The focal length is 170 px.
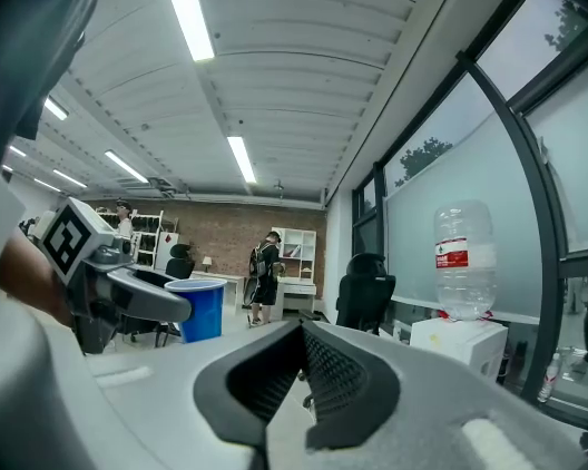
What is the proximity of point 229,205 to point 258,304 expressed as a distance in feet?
7.764

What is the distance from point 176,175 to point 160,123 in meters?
1.579

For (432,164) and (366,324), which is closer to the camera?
(366,324)

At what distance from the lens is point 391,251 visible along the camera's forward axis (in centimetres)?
176.1

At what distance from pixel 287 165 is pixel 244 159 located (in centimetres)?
89.5

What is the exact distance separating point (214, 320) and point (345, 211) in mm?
2988

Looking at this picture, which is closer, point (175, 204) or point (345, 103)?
point (345, 103)

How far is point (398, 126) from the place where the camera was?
149.1 centimetres

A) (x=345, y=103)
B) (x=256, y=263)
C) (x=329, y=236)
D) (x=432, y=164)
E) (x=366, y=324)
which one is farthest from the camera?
(x=329, y=236)

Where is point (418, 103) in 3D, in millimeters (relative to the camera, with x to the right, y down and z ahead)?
(1162, -1277, 1141)

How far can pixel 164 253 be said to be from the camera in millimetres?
3111

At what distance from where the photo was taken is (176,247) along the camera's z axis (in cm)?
160.2

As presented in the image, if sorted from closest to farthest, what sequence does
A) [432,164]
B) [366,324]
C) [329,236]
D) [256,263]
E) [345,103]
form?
[366,324] → [432,164] → [345,103] → [256,263] → [329,236]

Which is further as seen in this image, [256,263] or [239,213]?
[239,213]

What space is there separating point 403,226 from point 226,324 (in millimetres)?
2805

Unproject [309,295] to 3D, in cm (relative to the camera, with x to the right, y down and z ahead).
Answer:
(29.4, 120.5, 320.3)

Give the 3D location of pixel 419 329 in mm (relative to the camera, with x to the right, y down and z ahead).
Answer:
(489, 367, 508)

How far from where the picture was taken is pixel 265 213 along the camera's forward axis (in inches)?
148.45

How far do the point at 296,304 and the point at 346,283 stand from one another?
2.500 meters

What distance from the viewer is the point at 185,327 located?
154 millimetres

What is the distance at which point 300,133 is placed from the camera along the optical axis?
2.168m

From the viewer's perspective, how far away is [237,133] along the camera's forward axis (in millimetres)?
2210

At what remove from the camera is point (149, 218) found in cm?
326.7
